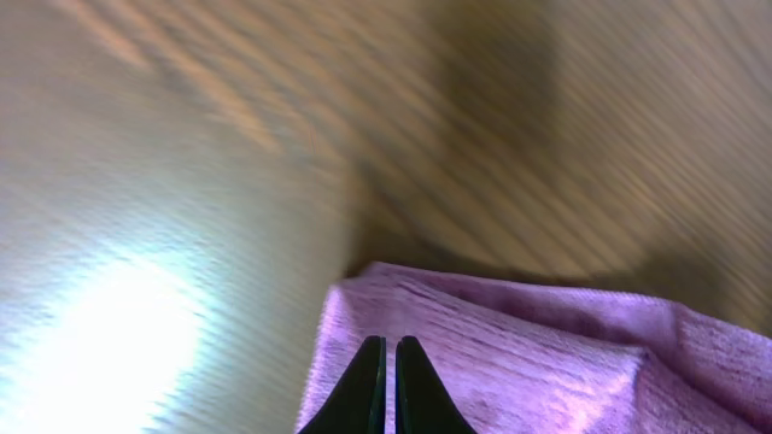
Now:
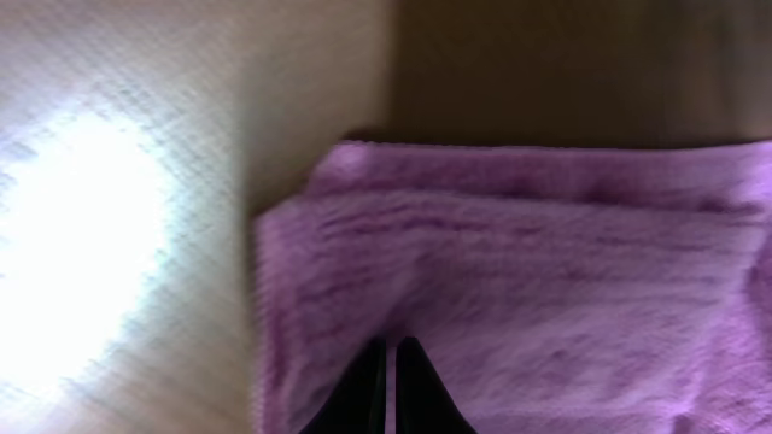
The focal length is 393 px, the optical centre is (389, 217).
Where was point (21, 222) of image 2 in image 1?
out of view
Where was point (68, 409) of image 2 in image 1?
out of view
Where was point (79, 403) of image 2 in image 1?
out of view
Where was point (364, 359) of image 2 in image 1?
on the gripper
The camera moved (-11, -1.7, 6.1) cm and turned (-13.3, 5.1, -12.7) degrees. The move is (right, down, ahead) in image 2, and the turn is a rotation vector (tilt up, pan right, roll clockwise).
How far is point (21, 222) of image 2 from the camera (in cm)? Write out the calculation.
Same point in image 1: out of view, so can't triangulate
Estimated depth ≈ 8.0 cm
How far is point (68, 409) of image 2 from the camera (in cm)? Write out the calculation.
Same point in image 1: out of view, so can't triangulate
Estimated depth ≈ 9.7 cm
